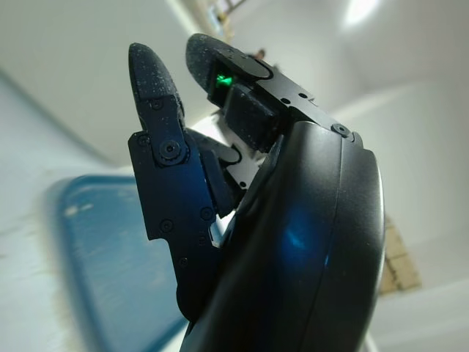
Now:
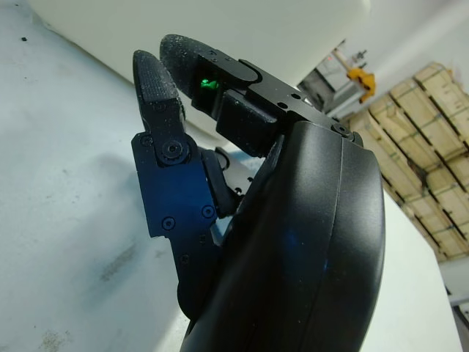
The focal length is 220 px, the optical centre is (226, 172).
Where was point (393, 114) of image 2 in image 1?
hidden
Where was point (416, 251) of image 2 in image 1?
hidden
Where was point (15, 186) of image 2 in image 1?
out of view
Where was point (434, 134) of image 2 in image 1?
hidden
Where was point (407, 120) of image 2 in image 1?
hidden
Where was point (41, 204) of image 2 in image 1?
out of view
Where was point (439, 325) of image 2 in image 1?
out of view
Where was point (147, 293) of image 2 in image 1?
out of view
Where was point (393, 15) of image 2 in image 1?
[317, 96]
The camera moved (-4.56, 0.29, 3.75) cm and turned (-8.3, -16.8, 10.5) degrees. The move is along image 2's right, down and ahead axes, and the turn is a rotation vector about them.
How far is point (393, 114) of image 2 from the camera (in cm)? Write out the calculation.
Match in image 1: hidden, so can't triangulate
Estimated depth ≈ 297.5 cm
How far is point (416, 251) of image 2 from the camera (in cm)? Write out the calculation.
Match in image 1: hidden, so can't triangulate
Estimated depth ≈ 49.3 cm
